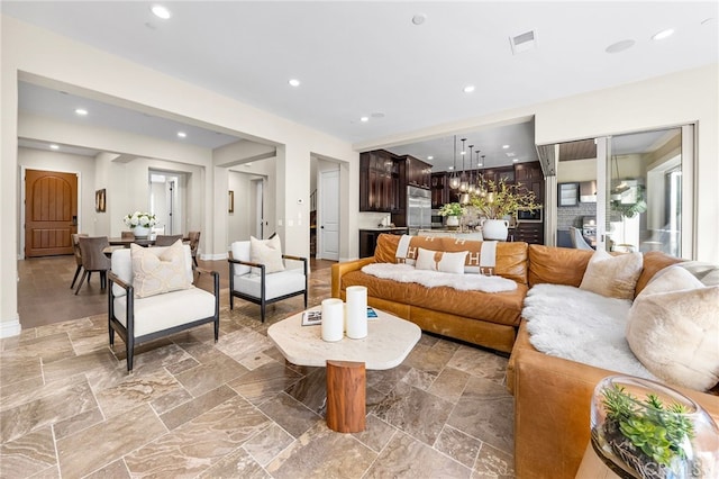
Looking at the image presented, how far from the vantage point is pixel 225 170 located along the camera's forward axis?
7.43m

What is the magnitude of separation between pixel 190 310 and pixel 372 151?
18.6 feet

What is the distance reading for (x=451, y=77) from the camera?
11.9ft

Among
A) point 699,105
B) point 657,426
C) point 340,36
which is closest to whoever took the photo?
point 657,426

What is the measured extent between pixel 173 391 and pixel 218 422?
0.51 meters

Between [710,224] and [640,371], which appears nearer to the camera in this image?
[640,371]

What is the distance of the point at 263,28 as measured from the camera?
2764 millimetres

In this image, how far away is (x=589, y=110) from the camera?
156 inches

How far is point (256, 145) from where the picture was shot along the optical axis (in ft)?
20.1

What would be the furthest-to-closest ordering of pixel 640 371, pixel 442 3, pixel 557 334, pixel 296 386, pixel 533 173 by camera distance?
1. pixel 533 173
2. pixel 442 3
3. pixel 296 386
4. pixel 557 334
5. pixel 640 371

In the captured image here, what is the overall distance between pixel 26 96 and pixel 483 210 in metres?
7.06

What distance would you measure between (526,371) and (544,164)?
575cm

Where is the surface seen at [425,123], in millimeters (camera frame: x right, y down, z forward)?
(1233, -2181, 5344)

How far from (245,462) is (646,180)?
17.8 feet

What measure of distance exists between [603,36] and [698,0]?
1.98ft

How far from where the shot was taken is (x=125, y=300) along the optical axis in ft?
7.09

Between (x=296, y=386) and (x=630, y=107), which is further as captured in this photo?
(x=630, y=107)

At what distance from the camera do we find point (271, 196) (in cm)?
837

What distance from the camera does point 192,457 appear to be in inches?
52.8

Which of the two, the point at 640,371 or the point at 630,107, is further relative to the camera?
the point at 630,107

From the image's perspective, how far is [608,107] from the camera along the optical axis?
12.6 feet

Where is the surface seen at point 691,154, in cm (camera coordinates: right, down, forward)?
(413, -106, 354)

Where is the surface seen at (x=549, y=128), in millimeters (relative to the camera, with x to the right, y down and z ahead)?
(2810, -1633, 4203)
